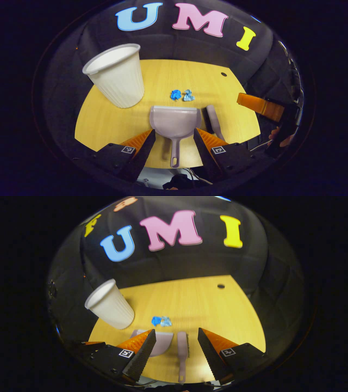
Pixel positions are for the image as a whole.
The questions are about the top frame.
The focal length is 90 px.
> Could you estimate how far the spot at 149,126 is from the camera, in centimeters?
The camera is 22.6 cm from the spot at 149,126.
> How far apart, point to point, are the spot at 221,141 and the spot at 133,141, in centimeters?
Approximately 11.3 cm.
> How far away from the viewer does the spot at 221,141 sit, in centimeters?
Somewhere near 8.7 cm.
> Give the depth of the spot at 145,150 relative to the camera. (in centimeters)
It's roughly 9.1 cm from the lens.
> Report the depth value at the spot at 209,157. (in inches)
I'd estimate 2.5 in.
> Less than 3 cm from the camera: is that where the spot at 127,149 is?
No.
